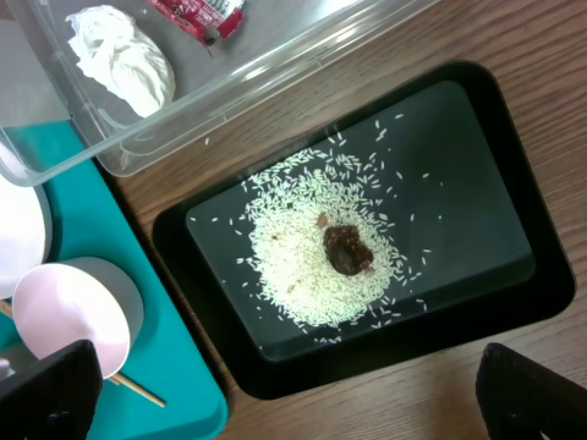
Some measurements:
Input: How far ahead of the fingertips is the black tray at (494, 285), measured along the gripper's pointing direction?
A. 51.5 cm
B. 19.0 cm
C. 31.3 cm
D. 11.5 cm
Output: B.
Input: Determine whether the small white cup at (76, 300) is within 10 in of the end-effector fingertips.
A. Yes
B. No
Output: B.
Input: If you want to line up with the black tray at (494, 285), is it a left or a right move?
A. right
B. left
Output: A.
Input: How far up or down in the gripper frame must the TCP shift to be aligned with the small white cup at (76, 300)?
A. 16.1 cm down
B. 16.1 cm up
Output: A.
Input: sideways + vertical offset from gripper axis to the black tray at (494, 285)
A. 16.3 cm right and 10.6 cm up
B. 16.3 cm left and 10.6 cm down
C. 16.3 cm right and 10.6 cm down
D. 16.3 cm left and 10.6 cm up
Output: C.
